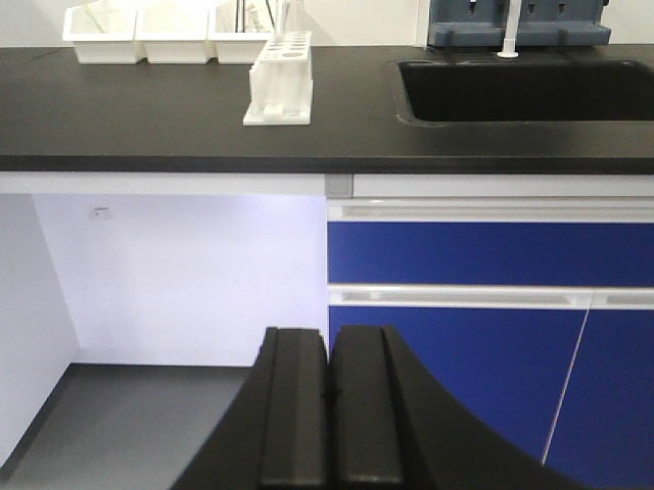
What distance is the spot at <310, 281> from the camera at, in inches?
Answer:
46.4
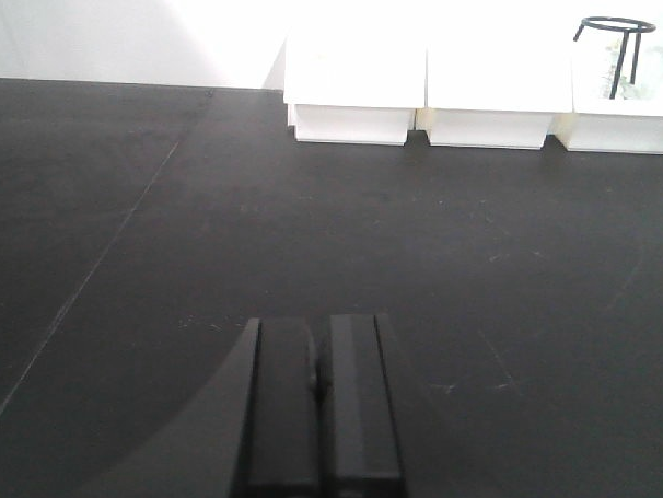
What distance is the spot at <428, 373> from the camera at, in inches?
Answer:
13.0
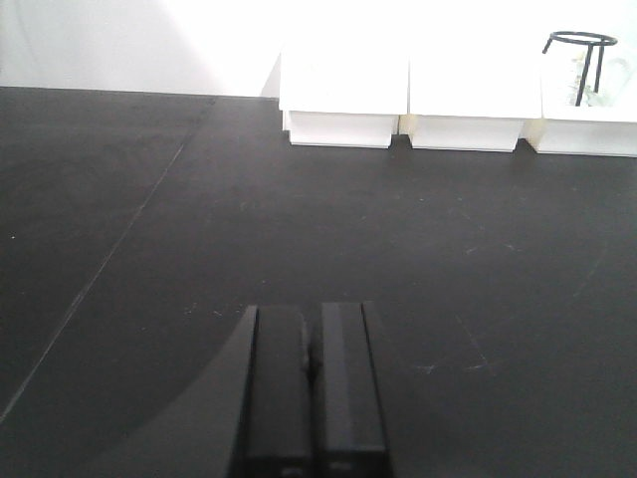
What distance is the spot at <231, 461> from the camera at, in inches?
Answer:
2.5
